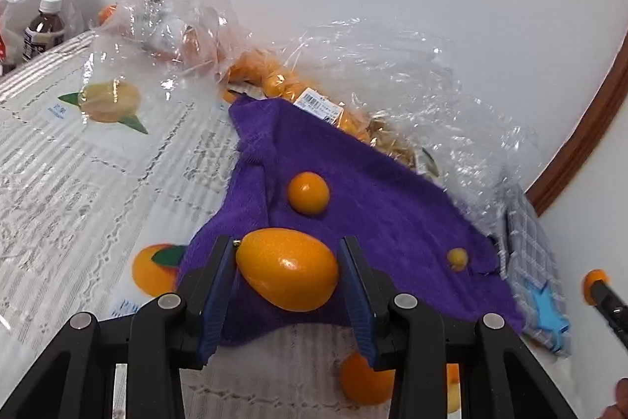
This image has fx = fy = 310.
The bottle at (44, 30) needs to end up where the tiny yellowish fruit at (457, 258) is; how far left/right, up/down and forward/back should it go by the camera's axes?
0.489 m to the right, 0.269 m down, 0.034 m forward
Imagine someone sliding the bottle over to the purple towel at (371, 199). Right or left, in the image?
right
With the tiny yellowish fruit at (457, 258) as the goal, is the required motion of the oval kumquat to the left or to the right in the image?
right
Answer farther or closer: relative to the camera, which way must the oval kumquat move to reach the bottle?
farther
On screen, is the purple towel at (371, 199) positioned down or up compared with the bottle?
down
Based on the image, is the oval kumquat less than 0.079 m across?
yes
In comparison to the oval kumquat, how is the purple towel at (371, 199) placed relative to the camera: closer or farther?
farther
